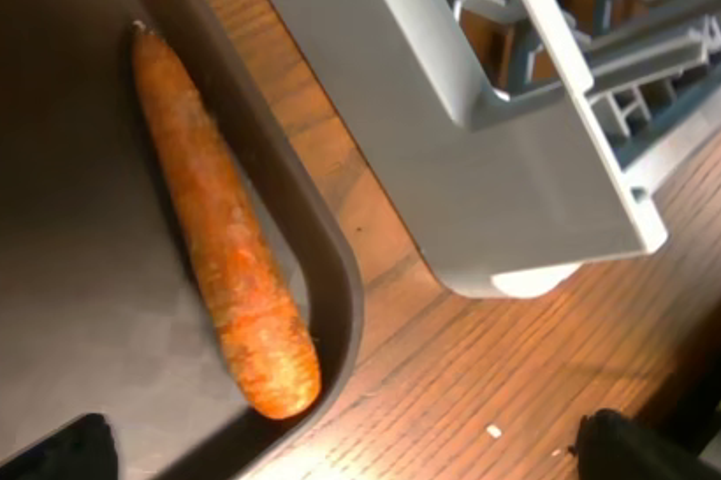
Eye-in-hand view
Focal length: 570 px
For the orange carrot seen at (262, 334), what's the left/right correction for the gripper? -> left 2.4 centimeters
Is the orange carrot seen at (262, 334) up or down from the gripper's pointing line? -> down
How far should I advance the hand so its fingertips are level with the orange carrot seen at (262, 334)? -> 7.1 centimeters
